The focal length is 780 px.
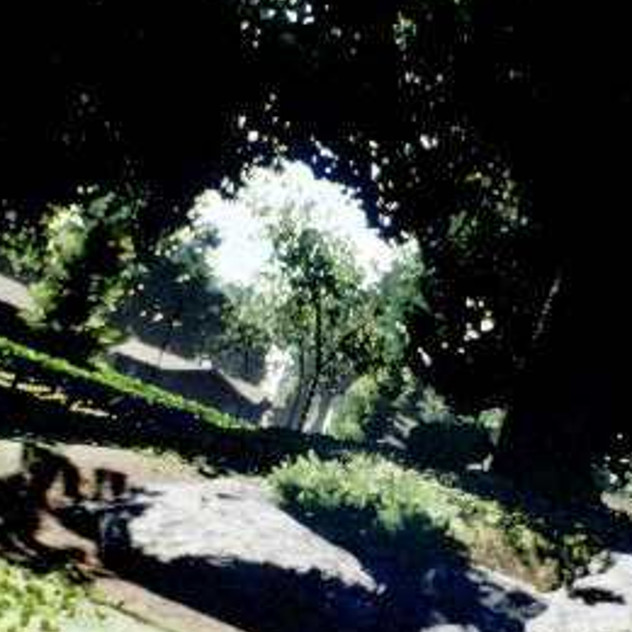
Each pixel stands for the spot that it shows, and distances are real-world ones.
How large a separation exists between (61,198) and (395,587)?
43.2 metres

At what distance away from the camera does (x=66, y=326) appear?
70787 millimetres

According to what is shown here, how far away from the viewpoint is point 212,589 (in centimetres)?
895

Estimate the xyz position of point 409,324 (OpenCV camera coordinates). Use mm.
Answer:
(5001, 761, 41668)

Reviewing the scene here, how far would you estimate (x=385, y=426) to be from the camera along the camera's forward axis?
7288 cm

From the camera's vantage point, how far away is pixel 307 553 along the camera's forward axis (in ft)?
31.3

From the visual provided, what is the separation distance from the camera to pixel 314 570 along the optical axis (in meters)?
9.11

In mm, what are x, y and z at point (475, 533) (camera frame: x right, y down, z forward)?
(2478, 3418, 11602)

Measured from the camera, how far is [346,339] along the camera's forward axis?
64582 mm

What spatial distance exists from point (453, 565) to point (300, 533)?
2.13 metres

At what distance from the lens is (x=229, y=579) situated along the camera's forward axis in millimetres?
8986

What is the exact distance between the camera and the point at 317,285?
57997mm

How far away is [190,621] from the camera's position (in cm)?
815

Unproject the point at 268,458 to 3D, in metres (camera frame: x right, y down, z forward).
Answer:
(-0.86, 2.69, 14.10)
